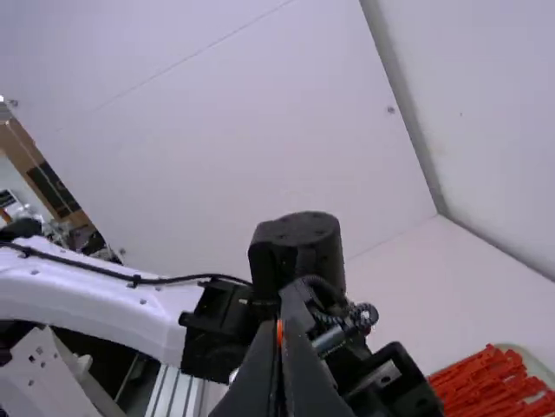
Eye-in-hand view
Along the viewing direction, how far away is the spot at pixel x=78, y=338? 1.87 m.
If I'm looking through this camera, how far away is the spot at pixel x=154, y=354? 0.28 m.
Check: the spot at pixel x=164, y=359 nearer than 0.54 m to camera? Yep.
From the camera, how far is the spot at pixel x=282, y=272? 0.25 m.
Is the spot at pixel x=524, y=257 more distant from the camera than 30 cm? Yep.
